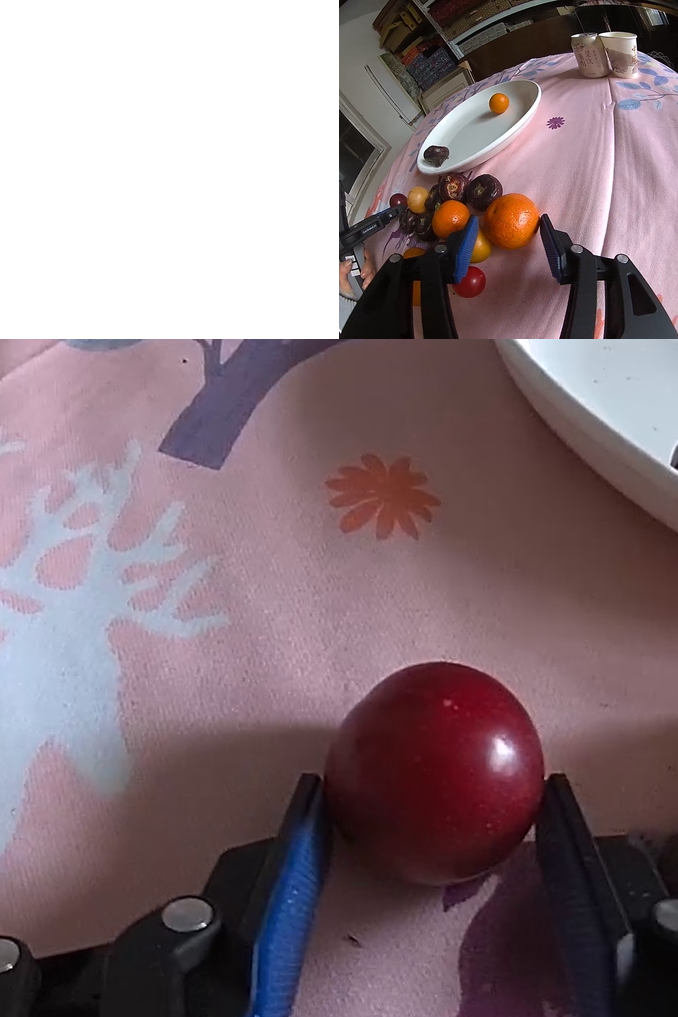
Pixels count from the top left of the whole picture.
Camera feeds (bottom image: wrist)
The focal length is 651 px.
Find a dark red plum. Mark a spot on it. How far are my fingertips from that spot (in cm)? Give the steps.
Where the fingertips would meet: at (429, 803), depth ≈ 13.1 cm
Dark red plum: at (436, 771), depth ≈ 10.0 cm
Ahead = object depth - fingertip depth = 10.0 - 13.1 = -3.1 cm
Right of the fingertips ≈ 0.1 cm
Down from the fingertips ≈ -1.3 cm
Straight-line distance = √(ahead² + right² + down²) = √((-3.1)² + 0.1² + (-1.3)²) = 3.4 cm
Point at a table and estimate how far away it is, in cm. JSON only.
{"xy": [19, 489], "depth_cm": 16.1}
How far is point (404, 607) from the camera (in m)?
0.16
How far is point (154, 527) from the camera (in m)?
0.16
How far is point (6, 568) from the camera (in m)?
0.14
